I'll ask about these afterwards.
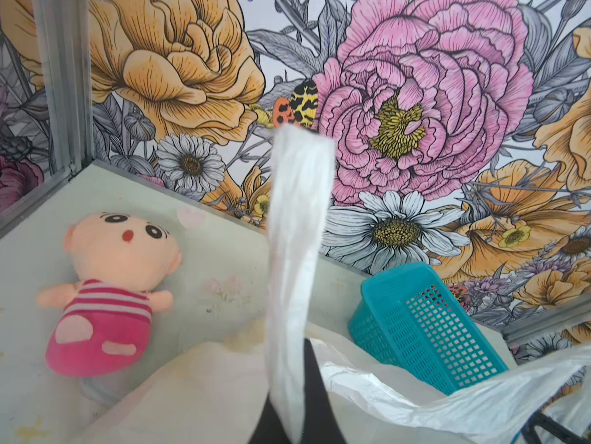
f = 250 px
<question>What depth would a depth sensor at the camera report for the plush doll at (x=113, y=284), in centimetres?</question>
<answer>29</answer>
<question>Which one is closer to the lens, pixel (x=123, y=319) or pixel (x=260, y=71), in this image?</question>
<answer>pixel (x=123, y=319)</answer>
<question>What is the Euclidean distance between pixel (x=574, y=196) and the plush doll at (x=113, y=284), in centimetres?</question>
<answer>77</answer>
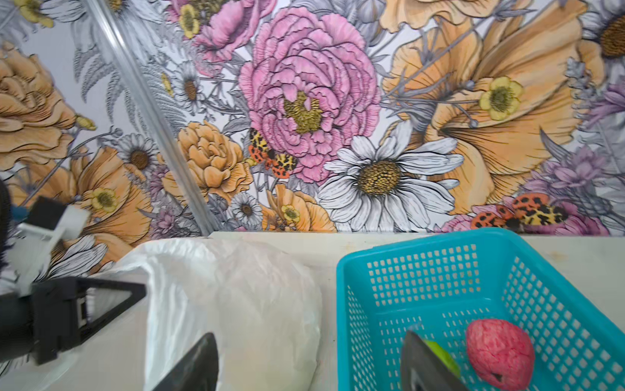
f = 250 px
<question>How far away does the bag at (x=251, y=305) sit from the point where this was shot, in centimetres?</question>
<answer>29</answer>
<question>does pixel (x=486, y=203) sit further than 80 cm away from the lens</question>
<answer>No.</answer>
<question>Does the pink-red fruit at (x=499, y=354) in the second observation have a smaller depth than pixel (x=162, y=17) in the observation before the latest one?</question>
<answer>Yes.</answer>
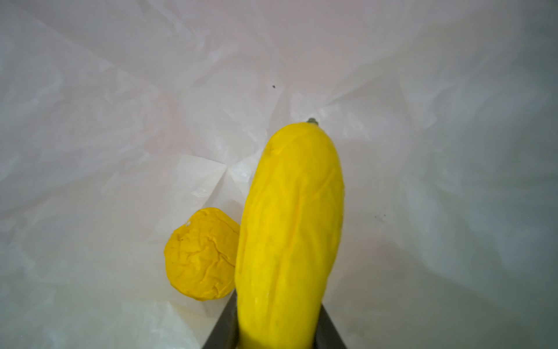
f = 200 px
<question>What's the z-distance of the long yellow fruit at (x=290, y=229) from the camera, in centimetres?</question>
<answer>7</answer>
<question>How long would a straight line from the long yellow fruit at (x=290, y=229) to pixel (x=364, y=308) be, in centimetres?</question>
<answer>11</answer>
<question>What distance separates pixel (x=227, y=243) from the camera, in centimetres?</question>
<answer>16</answer>
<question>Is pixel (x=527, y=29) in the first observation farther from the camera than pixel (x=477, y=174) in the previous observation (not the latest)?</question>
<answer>No.</answer>
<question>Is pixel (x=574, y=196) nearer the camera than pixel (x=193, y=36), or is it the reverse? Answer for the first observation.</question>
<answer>pixel (x=193, y=36)</answer>
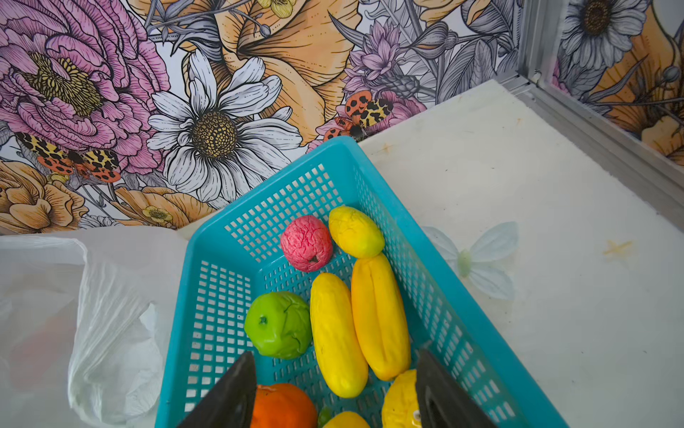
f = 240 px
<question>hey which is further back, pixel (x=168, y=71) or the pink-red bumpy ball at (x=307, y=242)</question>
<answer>pixel (x=168, y=71)</answer>
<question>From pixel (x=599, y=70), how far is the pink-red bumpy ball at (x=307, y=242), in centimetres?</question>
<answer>46</answer>
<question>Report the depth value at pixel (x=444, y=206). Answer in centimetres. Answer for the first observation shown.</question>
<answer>50</answer>
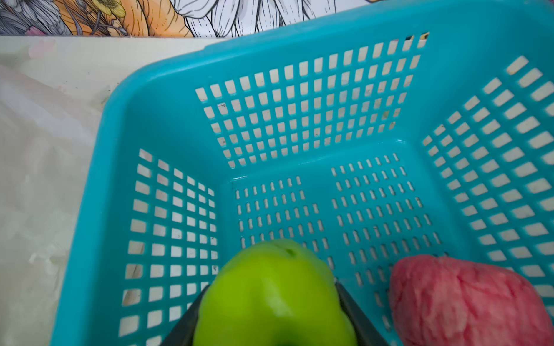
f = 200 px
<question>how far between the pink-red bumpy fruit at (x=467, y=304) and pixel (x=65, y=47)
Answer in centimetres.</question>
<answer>61</answer>
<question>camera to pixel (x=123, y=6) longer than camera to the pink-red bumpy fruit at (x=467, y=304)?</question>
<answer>Yes.</answer>
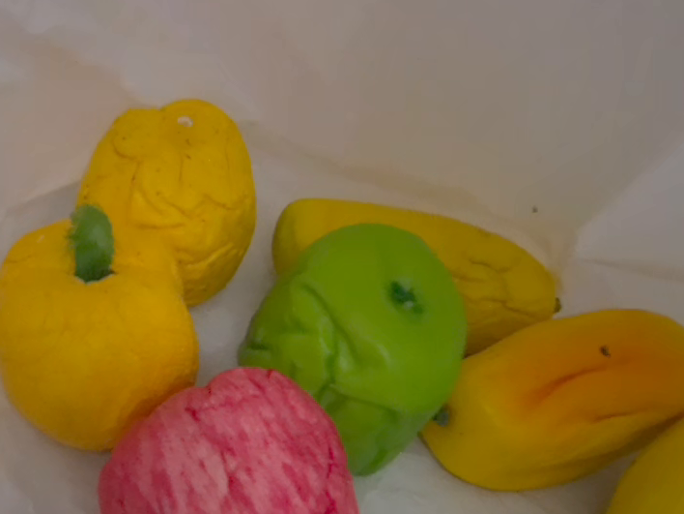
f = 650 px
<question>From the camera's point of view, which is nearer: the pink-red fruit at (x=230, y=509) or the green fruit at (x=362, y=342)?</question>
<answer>pink-red fruit</answer>
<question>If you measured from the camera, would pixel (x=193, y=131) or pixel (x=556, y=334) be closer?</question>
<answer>pixel (x=193, y=131)</answer>
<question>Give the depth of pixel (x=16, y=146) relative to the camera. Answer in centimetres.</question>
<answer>26</answer>
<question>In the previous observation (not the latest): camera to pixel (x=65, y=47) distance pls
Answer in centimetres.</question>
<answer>36</answer>
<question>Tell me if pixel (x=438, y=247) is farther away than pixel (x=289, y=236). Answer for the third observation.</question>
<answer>Yes.</answer>
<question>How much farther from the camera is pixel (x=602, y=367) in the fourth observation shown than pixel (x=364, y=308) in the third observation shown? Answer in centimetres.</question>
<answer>5</answer>
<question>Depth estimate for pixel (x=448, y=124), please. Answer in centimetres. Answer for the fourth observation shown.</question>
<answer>40</answer>
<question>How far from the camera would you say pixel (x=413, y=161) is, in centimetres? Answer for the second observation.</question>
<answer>54</answer>
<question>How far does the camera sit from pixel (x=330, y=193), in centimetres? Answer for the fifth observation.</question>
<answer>19</answer>
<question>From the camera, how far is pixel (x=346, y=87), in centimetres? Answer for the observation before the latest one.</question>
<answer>16</answer>
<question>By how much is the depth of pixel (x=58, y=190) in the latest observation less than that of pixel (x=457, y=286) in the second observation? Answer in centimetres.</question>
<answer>16</answer>
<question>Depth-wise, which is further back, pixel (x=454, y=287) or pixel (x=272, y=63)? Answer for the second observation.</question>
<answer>pixel (x=272, y=63)</answer>
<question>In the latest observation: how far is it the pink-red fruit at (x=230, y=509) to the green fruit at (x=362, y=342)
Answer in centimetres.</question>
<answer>7</answer>
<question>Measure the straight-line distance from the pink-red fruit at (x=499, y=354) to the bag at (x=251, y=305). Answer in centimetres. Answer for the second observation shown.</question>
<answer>28</answer>
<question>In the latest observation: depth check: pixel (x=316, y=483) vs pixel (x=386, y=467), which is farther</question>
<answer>pixel (x=386, y=467)</answer>
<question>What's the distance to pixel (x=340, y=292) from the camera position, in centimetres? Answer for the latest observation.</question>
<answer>19</answer>
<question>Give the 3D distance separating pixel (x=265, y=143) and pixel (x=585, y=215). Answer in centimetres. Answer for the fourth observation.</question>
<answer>50</answer>
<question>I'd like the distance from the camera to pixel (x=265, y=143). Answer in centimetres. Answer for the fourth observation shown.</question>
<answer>50</answer>
